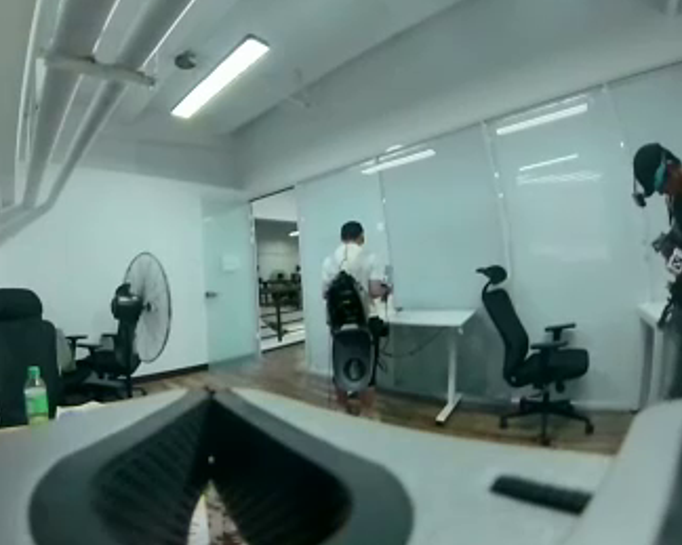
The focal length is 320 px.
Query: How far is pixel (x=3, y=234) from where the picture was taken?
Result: 171.3 cm
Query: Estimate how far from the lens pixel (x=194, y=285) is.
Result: 343.0 cm
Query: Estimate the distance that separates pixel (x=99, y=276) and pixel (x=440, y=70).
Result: 376.0 cm
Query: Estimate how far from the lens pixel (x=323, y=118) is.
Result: 330.5 cm
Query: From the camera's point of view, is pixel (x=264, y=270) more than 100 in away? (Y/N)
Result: Y
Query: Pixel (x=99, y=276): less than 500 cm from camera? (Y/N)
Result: Y
